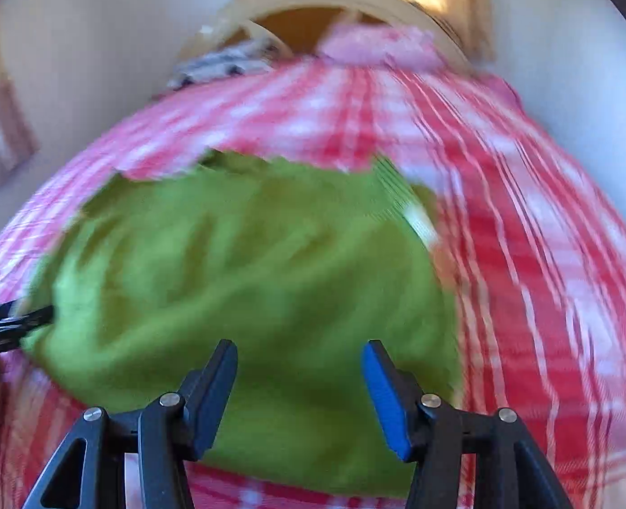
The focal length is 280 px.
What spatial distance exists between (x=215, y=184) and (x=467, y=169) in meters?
0.276

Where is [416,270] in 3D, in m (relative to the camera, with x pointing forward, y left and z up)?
(0.145, -0.057, -0.008)

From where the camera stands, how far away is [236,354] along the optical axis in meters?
0.105

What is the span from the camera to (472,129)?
0.381 metres

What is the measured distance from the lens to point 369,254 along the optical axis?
156 mm

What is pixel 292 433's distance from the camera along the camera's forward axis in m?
0.103

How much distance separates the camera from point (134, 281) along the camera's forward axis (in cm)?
16.6

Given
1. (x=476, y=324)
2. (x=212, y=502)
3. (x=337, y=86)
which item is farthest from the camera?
(x=337, y=86)

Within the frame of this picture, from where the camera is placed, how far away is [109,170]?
418 mm

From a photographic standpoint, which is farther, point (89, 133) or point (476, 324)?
point (89, 133)

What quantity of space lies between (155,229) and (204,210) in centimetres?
5.0

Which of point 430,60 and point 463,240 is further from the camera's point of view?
point 430,60

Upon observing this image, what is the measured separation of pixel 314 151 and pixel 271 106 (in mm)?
290

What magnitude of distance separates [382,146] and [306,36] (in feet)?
4.540

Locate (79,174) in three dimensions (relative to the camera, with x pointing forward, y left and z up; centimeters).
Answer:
(47.2, 56.3, 21.0)

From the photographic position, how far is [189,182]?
266 millimetres

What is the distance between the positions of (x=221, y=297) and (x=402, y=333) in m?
0.098

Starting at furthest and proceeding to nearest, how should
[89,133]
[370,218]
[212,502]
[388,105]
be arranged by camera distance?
1. [89,133]
2. [388,105]
3. [370,218]
4. [212,502]

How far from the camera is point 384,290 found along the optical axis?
137 mm

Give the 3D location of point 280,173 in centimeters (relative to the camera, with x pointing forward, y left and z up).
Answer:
(27.7, 3.3, 8.4)

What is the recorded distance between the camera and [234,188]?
24.7cm

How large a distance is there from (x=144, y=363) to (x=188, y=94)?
3.836 feet

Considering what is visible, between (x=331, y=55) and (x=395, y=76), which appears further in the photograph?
(x=331, y=55)
